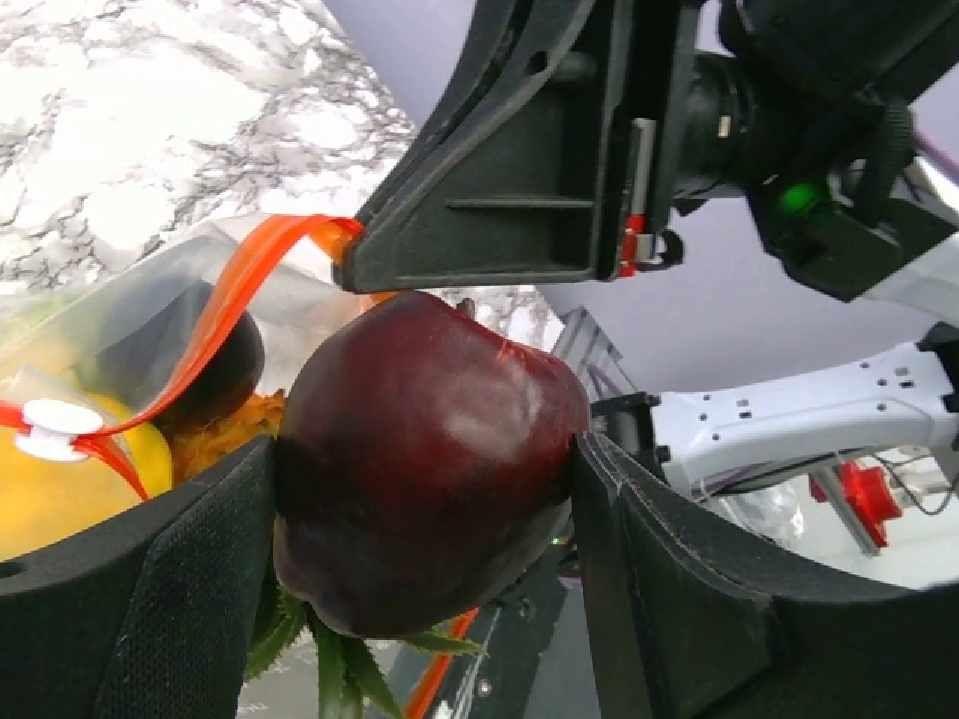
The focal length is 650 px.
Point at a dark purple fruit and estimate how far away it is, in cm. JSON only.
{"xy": [435, 412], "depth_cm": 12.7}
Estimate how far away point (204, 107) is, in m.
0.511
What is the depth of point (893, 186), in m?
0.265
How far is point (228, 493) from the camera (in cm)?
10.9
